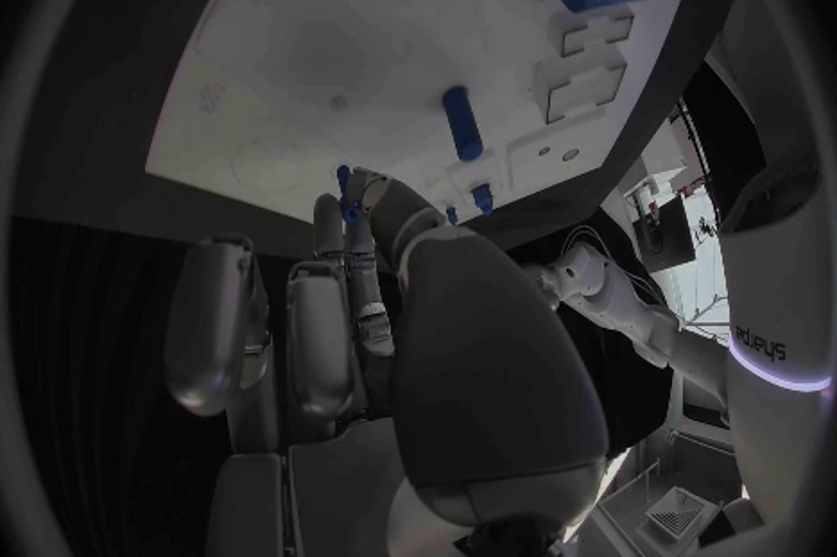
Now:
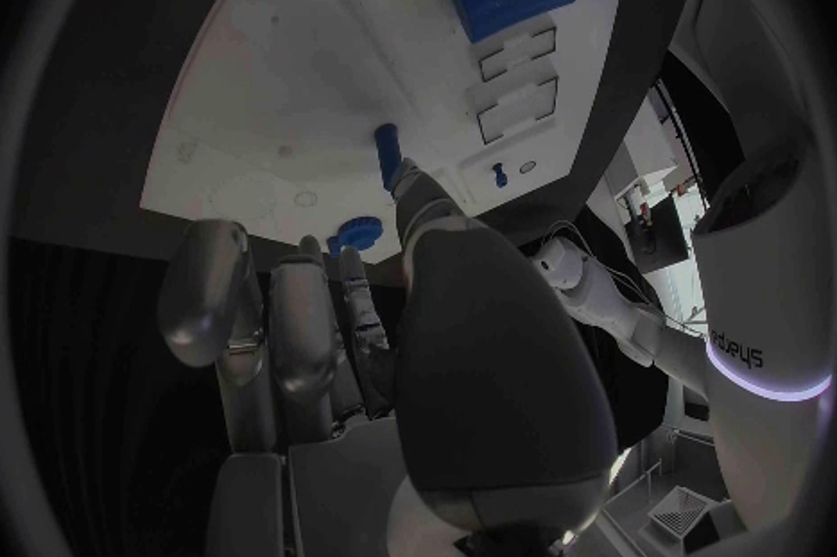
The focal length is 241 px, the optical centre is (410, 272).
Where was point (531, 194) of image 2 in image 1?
[565, 183]
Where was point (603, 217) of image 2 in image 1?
[612, 215]
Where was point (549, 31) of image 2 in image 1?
[627, 18]
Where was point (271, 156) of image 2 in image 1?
[321, 108]
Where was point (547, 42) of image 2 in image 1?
[623, 28]
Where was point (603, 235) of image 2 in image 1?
[614, 233]
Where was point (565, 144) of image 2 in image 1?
[606, 135]
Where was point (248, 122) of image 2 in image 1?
[303, 57]
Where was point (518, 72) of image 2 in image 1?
[592, 53]
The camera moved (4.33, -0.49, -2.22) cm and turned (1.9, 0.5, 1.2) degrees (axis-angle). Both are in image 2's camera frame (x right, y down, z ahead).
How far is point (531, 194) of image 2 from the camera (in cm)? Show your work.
In image 1: (565, 183)
Lens distortion: too large to triangulate
Depth by eye ≈ 37.9 cm
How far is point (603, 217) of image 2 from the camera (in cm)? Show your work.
In image 1: (612, 215)
Lens distortion: too large to triangulate
Depth by eye ≈ 128.4 cm
